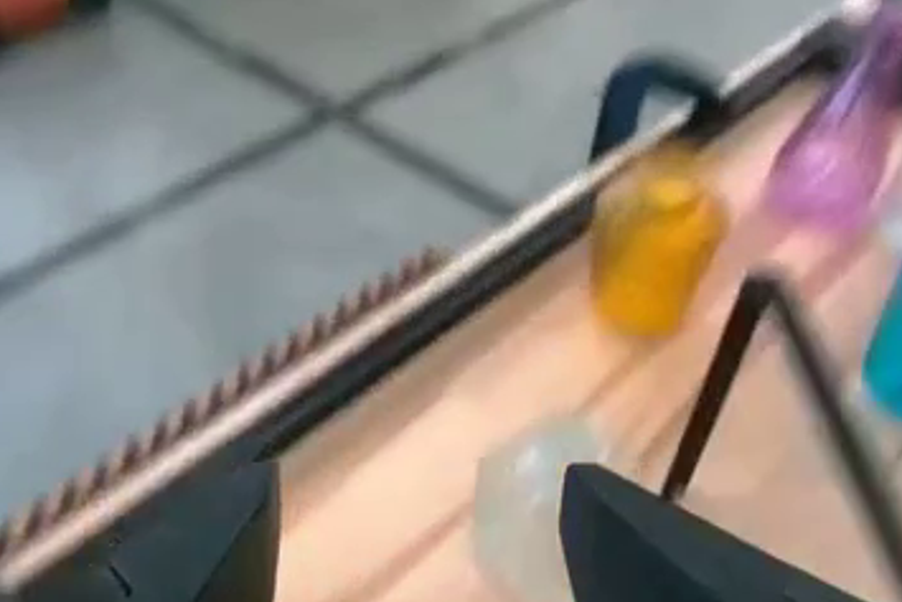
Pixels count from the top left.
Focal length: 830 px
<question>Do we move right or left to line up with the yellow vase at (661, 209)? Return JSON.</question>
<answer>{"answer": "right"}</answer>
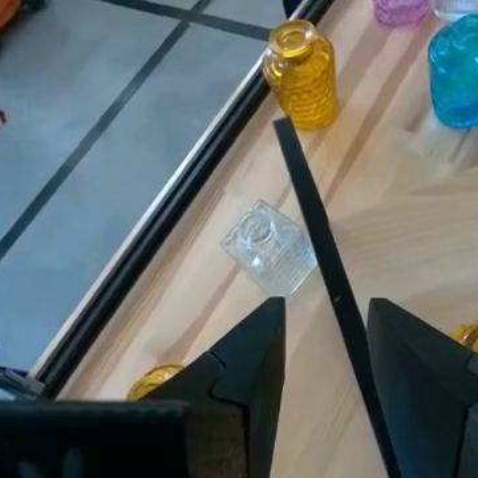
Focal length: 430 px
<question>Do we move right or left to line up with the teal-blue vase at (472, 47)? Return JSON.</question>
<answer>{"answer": "right"}</answer>
